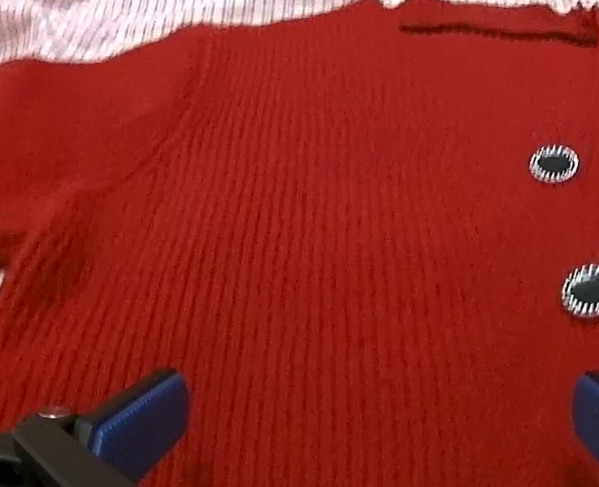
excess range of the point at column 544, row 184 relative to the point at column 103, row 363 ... 4.9 cm
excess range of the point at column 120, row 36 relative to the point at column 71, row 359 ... 18.2 cm
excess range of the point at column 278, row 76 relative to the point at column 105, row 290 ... 9.1 cm
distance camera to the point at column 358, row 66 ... 31.1 cm
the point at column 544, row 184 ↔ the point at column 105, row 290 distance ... 18.0 cm
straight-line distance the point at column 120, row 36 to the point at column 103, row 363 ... 25.5 cm
